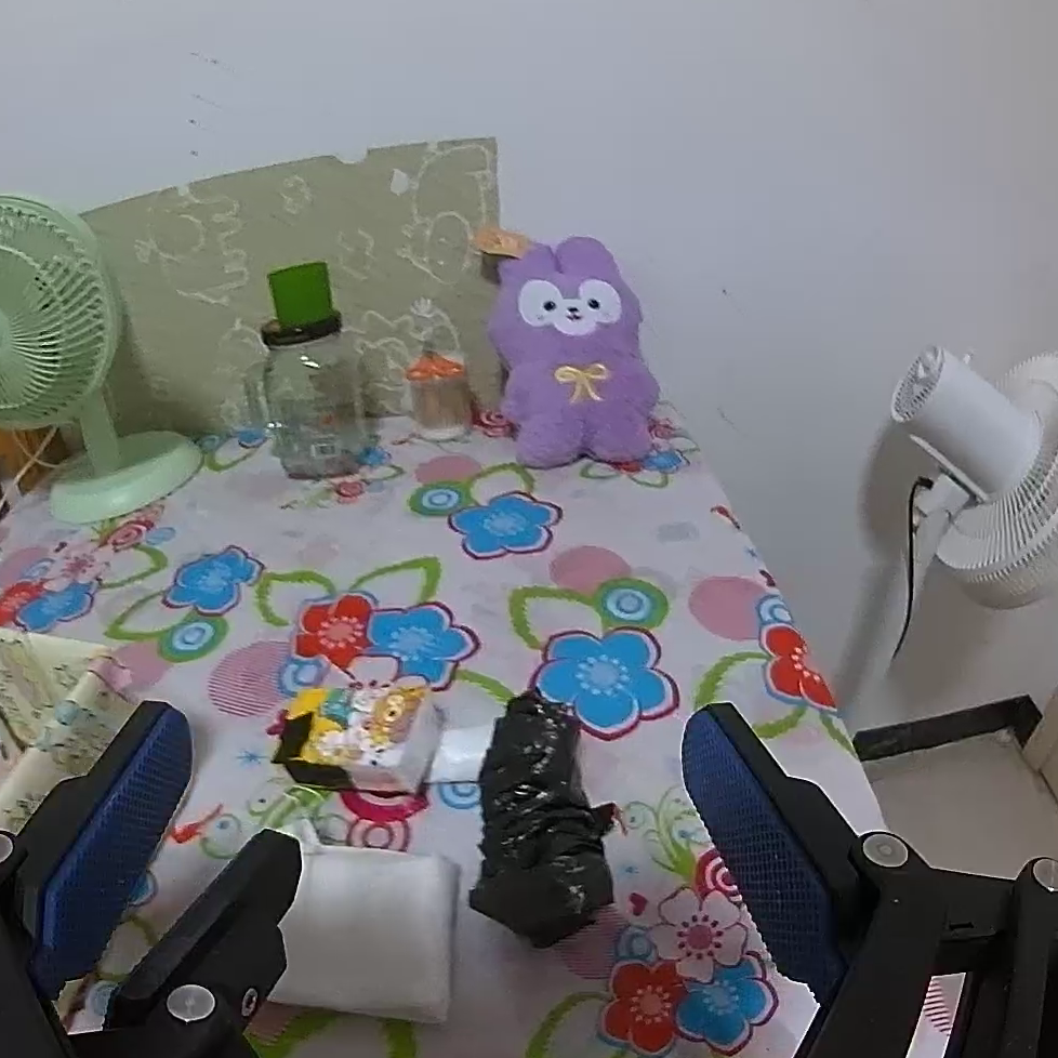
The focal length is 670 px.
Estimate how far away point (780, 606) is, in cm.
37.2
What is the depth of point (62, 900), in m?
0.065
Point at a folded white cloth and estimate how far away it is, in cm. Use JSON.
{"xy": [377, 924], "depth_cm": 21.7}
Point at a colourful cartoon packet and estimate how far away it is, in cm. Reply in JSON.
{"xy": [360, 735], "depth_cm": 29.3}
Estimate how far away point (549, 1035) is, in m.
0.187
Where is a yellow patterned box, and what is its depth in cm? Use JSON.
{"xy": [9, 664], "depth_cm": 27.6}
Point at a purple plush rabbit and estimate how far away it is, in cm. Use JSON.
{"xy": [577, 351], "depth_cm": 53.4}
